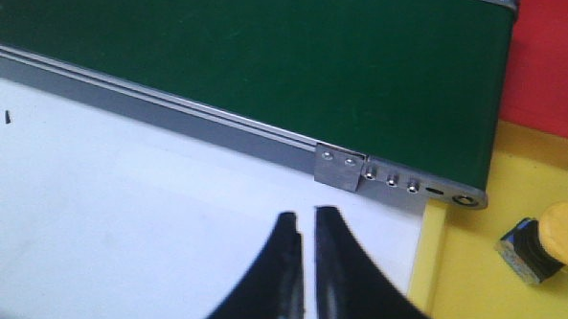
1. lateral delta fingertips to the yellow tray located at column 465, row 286
(Unit: cm) Tell me briefly.
About 11.0 centimeters to the right.
2. Suppose you drive the end effector forward by 10 centimeters. Would you still come up short of the yellow tray? Write 1 for yes and 0 for no.
1
3. In the gripper's own coordinates, how far up or down is the yellow tray from its approach axis, in cm? Tell me briefly.
About 15.9 centimeters down.
